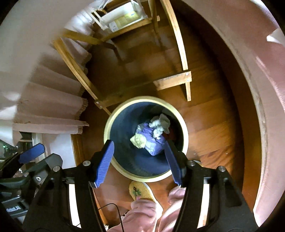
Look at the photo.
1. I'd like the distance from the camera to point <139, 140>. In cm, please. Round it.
42cm
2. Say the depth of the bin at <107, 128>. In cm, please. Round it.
31cm
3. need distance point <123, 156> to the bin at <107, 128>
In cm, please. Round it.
12cm
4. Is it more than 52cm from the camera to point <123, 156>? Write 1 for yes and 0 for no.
0
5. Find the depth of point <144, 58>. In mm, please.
587mm
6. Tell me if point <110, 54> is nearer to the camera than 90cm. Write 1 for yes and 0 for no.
1
